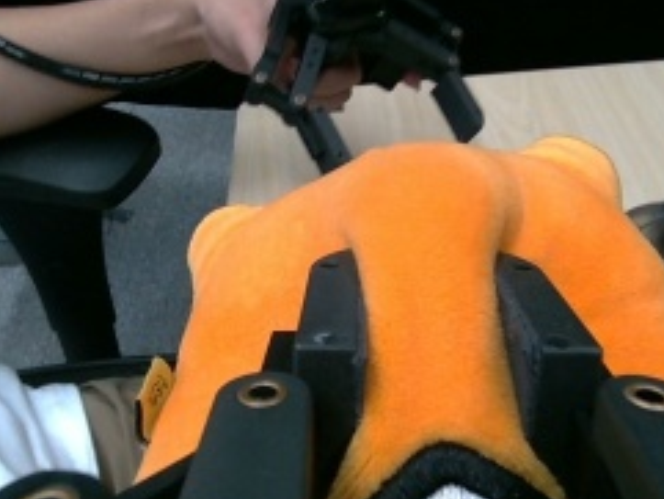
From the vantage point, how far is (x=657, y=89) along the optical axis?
1.705 feet

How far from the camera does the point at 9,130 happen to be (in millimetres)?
441

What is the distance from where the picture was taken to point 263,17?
14.45 inches

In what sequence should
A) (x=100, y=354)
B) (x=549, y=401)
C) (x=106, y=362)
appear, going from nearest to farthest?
(x=549, y=401), (x=106, y=362), (x=100, y=354)

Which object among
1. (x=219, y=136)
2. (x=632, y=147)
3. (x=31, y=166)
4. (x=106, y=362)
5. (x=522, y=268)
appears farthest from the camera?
(x=219, y=136)

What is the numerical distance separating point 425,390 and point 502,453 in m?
0.013

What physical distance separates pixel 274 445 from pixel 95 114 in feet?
1.472

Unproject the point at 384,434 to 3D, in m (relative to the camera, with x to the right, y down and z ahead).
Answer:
(0.007, 0.025, 0.081)

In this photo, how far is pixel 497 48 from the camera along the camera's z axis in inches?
42.10

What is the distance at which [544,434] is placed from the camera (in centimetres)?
8.0

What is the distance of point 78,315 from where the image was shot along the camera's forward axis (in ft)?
1.924

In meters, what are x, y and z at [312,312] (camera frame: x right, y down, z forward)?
(-0.003, 0.009, 0.086)

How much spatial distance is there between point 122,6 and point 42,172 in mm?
126

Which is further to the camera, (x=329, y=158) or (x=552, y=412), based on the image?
(x=329, y=158)

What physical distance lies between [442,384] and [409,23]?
1.043 feet

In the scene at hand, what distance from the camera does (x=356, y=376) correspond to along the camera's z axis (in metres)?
0.080

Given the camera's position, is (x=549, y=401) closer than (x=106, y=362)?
Yes

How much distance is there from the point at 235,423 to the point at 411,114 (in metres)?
0.485

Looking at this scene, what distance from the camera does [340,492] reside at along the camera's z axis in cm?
7.8

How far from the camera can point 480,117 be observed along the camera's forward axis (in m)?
0.351

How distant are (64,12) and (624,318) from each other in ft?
1.398

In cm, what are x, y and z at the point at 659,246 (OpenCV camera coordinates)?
(14.4, -0.1, 25.6)

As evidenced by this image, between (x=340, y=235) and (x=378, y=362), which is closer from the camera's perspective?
(x=378, y=362)
